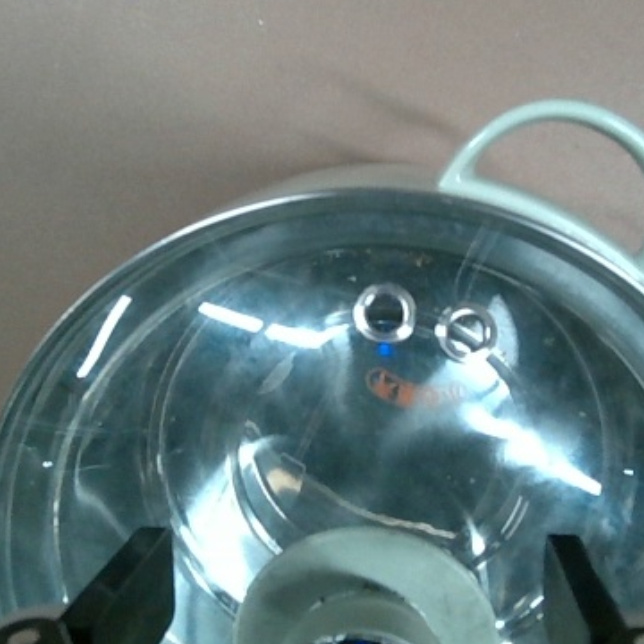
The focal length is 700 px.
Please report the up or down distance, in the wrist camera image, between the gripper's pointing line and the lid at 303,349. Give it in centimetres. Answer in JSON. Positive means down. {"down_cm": -4.5}
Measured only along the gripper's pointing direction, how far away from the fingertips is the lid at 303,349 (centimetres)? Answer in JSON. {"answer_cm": 6.2}
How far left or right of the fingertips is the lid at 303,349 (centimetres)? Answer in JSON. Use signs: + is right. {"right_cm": -2.2}
